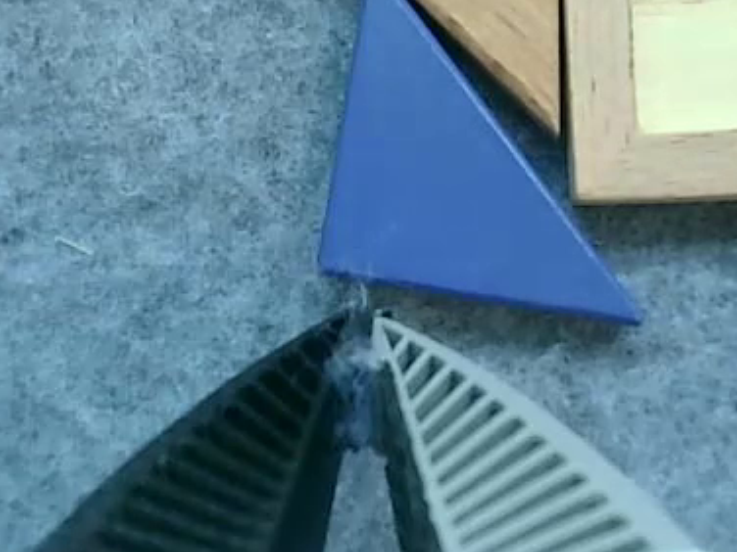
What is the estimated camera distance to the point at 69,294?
5.45 inches

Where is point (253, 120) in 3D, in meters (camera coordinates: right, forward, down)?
(-0.018, 0.135, -0.024)

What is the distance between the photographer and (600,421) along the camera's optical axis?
0.128 metres

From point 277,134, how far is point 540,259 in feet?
0.146

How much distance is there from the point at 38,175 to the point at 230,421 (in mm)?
59

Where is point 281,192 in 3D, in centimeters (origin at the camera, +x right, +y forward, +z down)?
(-1.3, 13.5, -1.3)

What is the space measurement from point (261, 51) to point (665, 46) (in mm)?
61

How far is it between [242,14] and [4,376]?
6.6 cm

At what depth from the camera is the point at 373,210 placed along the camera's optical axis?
12.4cm

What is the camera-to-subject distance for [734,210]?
0.411 feet

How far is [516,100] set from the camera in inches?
4.89

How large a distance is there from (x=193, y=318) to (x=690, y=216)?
0.075 metres

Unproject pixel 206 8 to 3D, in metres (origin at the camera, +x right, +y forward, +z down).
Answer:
(-0.025, 0.136, -0.042)

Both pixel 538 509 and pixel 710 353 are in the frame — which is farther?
pixel 710 353

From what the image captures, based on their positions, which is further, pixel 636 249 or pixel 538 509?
pixel 636 249

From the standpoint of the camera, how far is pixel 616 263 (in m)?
0.128

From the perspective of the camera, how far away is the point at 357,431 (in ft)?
0.387

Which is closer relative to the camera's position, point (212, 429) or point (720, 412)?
point (212, 429)

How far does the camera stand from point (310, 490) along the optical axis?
4.15 inches

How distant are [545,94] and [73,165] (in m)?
0.073

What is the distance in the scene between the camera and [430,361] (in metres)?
0.114
